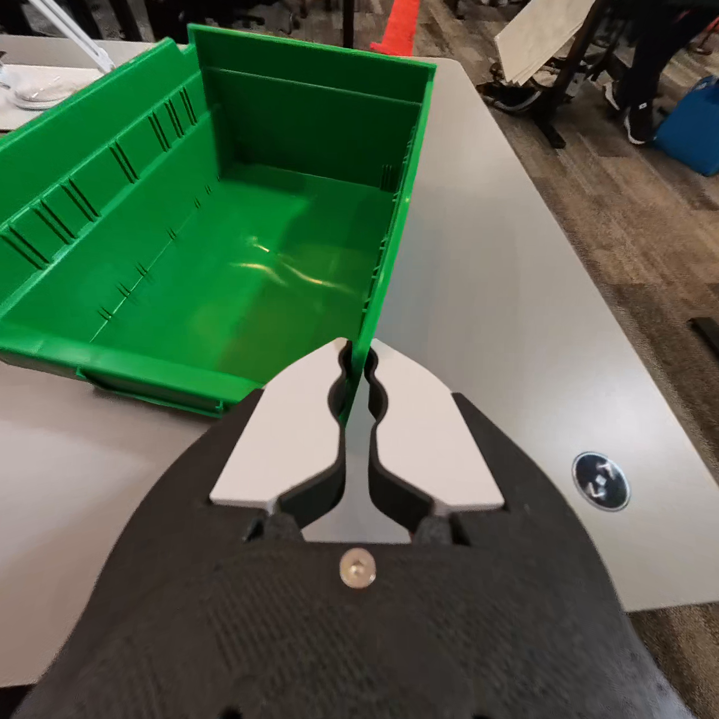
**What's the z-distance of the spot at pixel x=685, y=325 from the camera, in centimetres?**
117.3 centimetres.

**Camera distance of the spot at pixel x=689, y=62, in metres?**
2.694 metres.

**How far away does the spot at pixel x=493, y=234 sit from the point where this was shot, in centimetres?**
30.3 centimetres.

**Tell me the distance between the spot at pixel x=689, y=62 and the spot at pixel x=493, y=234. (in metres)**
4.473 metres.

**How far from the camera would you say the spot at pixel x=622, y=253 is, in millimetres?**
1363 millimetres.

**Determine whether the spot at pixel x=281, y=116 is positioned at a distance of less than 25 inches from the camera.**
Yes.

